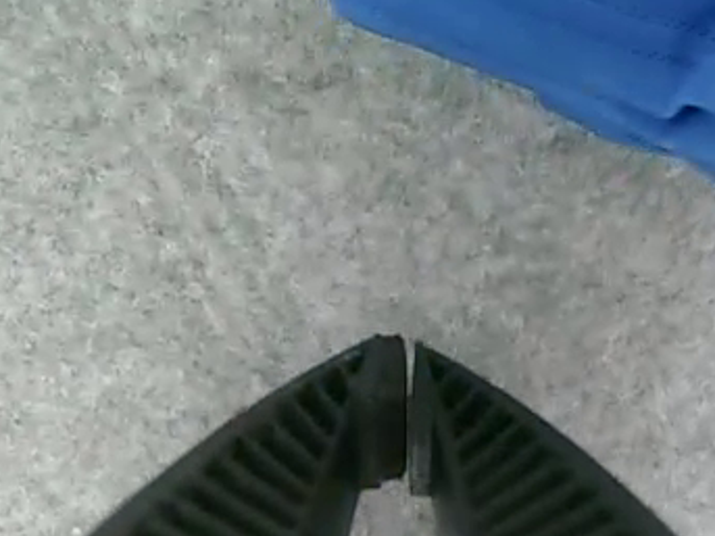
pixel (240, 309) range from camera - 25.1 centimeters
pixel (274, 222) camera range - 24.2 centimeters
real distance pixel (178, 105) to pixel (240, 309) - 5.5 centimeters
